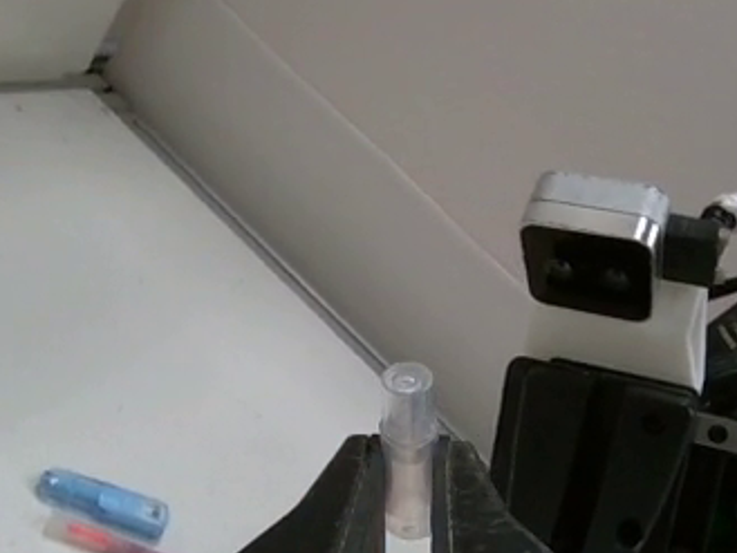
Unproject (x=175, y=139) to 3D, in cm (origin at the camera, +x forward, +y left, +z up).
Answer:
(101.8, 21.2, 15.0)

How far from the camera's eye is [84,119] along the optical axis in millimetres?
914

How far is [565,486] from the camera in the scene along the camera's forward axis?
258 mm

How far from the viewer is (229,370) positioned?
764 millimetres

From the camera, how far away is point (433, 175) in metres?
0.90

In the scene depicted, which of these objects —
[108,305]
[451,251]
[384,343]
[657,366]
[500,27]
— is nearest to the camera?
[657,366]

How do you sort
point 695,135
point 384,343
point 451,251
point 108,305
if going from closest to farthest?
1. point 108,305
2. point 695,135
3. point 451,251
4. point 384,343

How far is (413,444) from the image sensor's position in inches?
5.27

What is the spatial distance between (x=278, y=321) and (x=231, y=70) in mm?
286

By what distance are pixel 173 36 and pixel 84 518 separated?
0.58m

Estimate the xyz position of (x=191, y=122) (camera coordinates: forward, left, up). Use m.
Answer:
(1.003, 0.192, 0.168)

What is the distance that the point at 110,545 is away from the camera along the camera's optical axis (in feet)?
1.84

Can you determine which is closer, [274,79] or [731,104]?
[731,104]

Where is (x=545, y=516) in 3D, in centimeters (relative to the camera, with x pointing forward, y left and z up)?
(25.7, -5.3, -7.2)

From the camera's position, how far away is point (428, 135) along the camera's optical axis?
0.89 metres

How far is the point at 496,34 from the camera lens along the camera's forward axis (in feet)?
2.74

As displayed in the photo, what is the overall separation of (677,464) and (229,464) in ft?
1.59

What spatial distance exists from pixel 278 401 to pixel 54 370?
0.645 feet

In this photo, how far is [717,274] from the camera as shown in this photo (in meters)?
0.26

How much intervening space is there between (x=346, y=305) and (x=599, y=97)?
1.152 feet

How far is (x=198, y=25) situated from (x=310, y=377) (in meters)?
0.41

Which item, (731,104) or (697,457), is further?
(731,104)

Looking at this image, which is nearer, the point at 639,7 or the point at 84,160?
the point at 639,7
